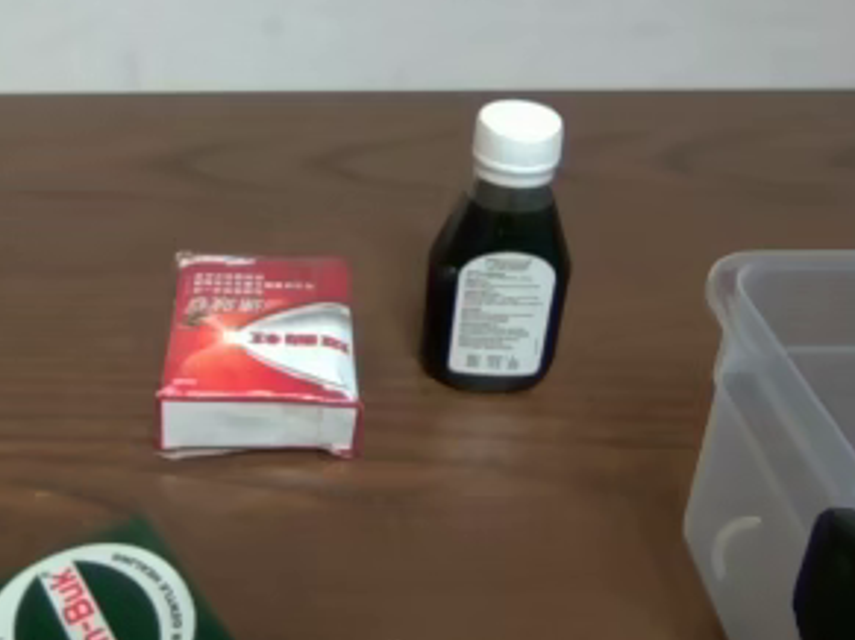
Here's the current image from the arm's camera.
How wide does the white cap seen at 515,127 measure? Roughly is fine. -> 3 centimeters
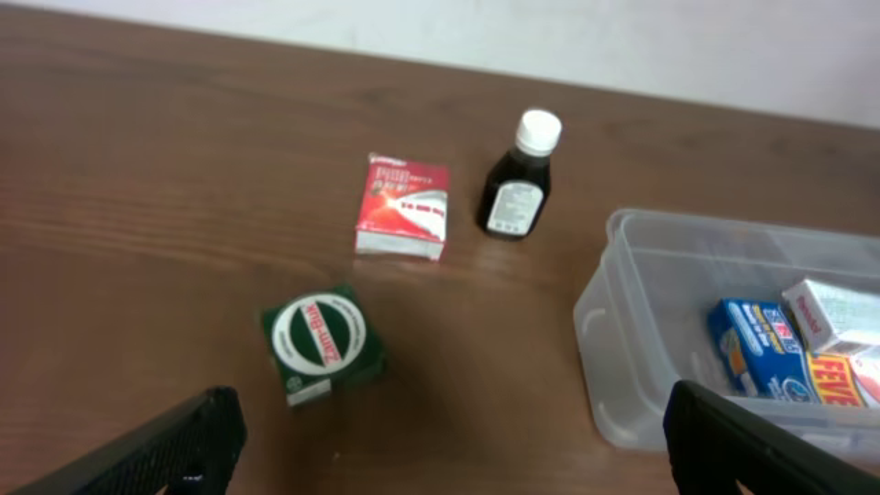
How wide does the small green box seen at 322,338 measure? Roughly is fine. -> 6 centimeters
